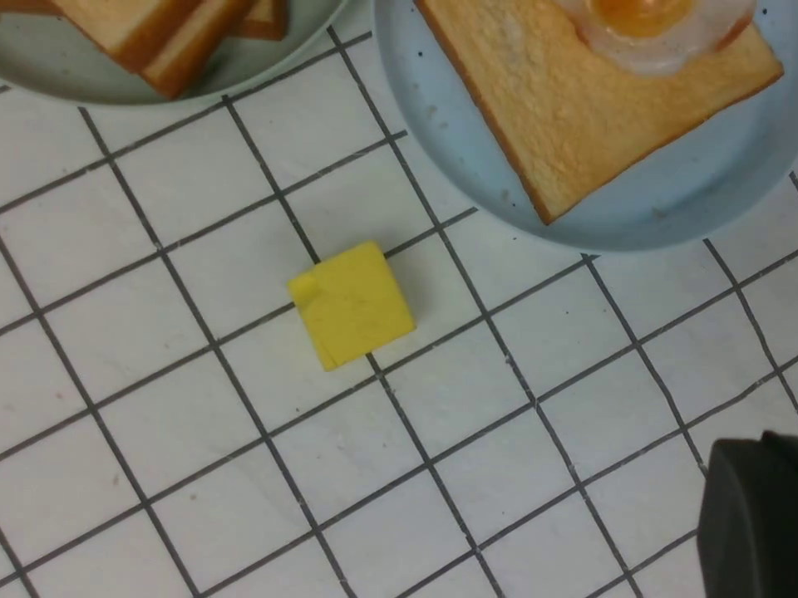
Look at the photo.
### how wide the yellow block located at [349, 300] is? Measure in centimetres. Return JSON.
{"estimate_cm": 3.5}

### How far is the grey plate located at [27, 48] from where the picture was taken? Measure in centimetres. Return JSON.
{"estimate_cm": 27.5}

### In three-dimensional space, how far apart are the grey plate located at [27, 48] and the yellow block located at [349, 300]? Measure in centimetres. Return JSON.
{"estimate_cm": 15.2}

